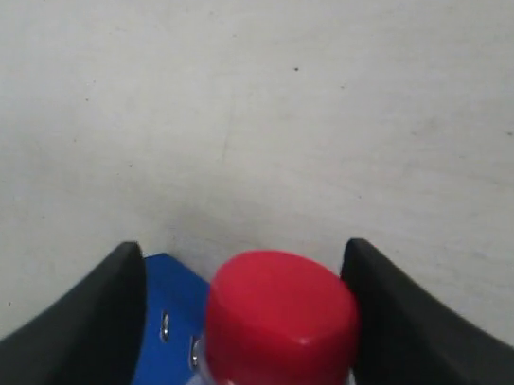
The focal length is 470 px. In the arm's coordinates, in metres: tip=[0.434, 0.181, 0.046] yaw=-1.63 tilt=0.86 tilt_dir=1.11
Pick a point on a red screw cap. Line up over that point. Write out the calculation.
Red screw cap: pixel (279, 320)
Spot straight below the gripper: (353, 239)
Gap right in the image: about 0.027 m, ignoring height (the point only appears left of the landing spot because of the viewpoint)
Gap up in the image: about 0.001 m
Image right, in the arm's axes = (cos(yaw), sin(yaw)) = (cos(-1.63), sin(-1.63)) = (-0.059, -0.998)
Image up, in the arm's axes = (-sin(yaw), cos(yaw)) = (0.998, -0.059)
Move = gap right * image right + gap up * image up = 0.027 * (-0.059, -0.998) + 0.001 * (0.998, -0.059) = (-0.001, -0.027) m
New position = tip + move = (0.434, 0.181) + (-0.001, -0.027) = (0.433, 0.154) m
Distance to move = sqrt((-0.001)^2 + (-0.027)^2) = 0.027 m
Lined up before the move (within 0.02 m)? 0.027 >= 0.02, so no
